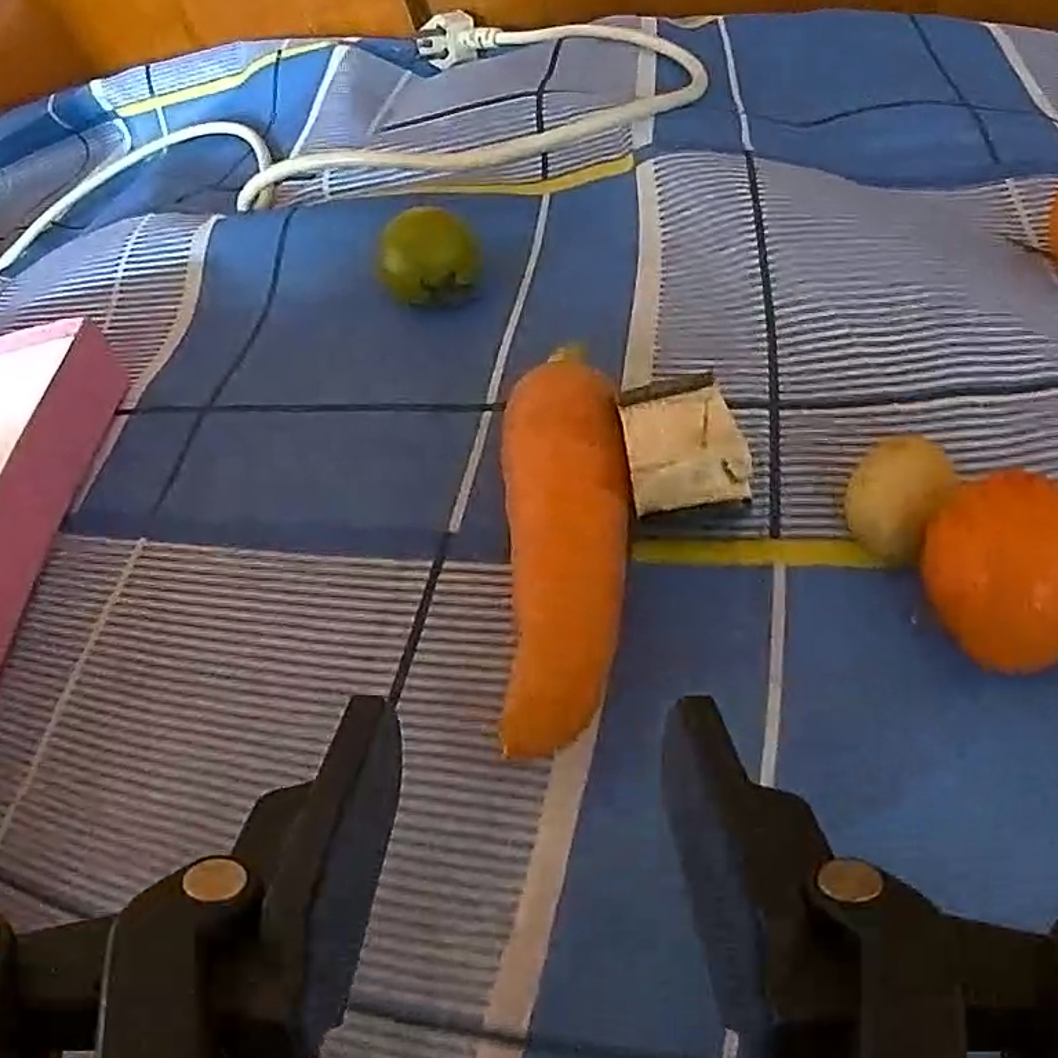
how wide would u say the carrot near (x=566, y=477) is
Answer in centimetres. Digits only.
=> 2.4
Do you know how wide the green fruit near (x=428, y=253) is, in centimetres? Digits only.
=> 3.3
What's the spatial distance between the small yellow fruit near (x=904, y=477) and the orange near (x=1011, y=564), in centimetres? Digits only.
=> 3.5
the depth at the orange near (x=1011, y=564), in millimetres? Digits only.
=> 135
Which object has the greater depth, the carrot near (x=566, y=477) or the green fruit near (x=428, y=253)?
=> green fruit
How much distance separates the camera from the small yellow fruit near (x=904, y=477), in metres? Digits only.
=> 0.165
